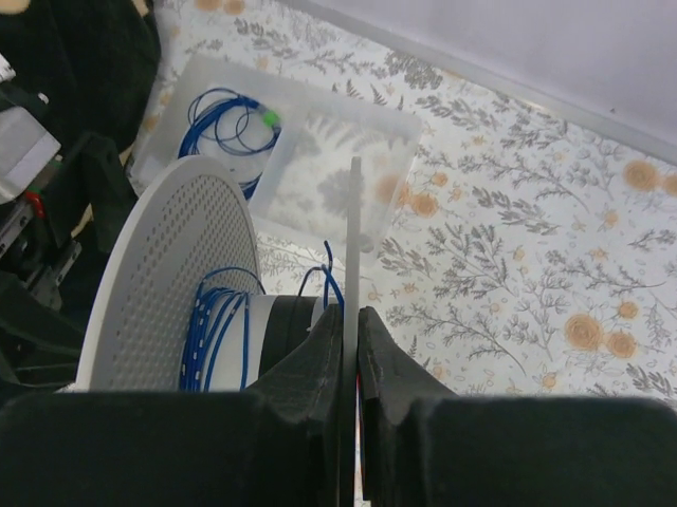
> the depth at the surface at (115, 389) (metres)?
It's roughly 0.122 meters from the lens.
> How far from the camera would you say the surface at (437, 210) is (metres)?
Close to 0.534 meters.
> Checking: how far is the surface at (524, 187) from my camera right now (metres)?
Maybe 0.532 meters.
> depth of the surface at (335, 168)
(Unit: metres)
0.558 meters or so.
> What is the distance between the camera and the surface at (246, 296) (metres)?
Close to 0.184 meters.
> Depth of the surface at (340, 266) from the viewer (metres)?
Estimated at 0.525 meters.
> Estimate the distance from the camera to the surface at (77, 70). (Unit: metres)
0.473 meters from the camera.
